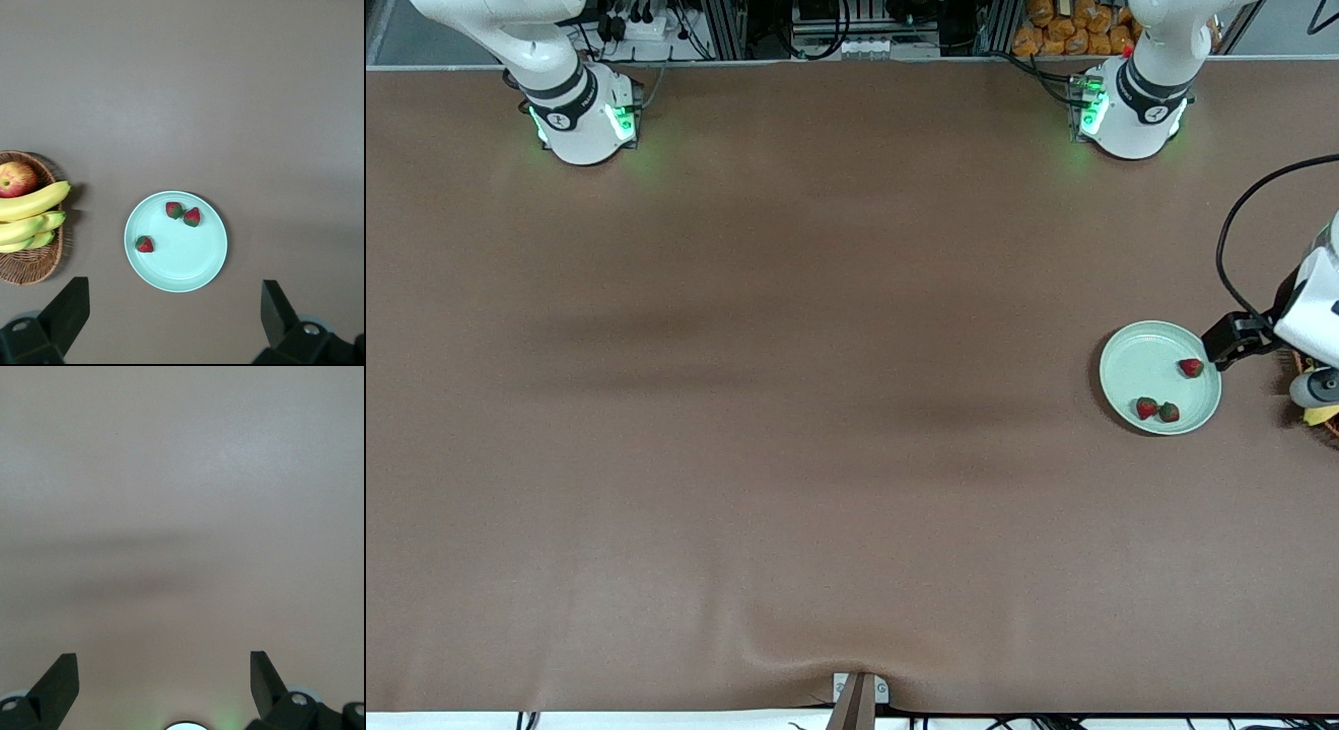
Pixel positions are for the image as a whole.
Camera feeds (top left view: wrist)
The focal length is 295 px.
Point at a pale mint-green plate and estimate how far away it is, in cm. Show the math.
Position in the image: (176, 262)
Edges: (123, 241), (227, 241)
Size in pixels = 227 - 123 = 104 px
Actual size ≈ 20.1 cm
Distance from the camera = focal length × actual size / size in pixels = 295 × 20.1 / 104 = 57.0 cm
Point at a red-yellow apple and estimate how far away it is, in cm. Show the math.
Position in the image: (13, 179)
Edges: (14, 162), (14, 197)
Size in pixels = 197 - 162 = 35 px
Actual size ≈ 6.7 cm
Distance from the camera = focal length × actual size / size in pixels = 295 × 6.7 / 35 = 56.5 cm
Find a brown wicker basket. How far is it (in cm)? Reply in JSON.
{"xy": [22, 265], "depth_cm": 62.8}
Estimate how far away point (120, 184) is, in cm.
58.6
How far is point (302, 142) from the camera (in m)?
0.53
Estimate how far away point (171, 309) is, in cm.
60.1
